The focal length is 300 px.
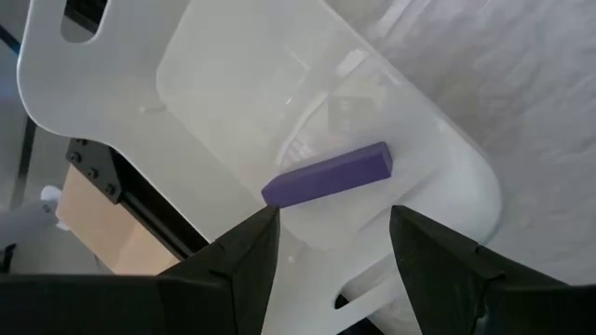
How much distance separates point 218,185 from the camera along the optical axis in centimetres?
21.0

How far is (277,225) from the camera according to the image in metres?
0.102

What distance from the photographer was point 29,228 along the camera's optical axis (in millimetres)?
1811

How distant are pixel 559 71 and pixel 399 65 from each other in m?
0.072

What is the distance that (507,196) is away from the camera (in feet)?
0.539

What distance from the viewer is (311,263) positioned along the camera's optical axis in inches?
8.47

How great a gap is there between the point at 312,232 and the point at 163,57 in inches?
6.43

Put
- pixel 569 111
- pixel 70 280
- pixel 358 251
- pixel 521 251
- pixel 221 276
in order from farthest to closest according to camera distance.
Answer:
1. pixel 358 251
2. pixel 521 251
3. pixel 569 111
4. pixel 221 276
5. pixel 70 280

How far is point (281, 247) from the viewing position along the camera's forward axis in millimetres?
218

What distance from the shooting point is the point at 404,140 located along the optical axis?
174 millimetres

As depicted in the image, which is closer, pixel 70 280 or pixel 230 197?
pixel 70 280

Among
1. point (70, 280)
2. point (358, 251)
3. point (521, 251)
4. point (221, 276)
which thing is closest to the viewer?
point (70, 280)

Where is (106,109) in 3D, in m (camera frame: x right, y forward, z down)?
(-0.121, 0.186, -0.038)

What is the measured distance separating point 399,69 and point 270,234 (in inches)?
4.84

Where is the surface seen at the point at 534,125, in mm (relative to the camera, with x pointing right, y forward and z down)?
(117, 150, -23)

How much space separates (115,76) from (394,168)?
0.184 metres

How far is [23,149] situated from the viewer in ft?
6.315

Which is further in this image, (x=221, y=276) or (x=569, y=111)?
(x=569, y=111)

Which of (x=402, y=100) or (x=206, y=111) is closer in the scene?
(x=402, y=100)

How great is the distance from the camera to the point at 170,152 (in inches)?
7.96

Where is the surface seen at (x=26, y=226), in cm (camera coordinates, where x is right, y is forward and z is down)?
(-164.6, 179.1, 33.6)

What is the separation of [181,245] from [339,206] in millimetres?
140
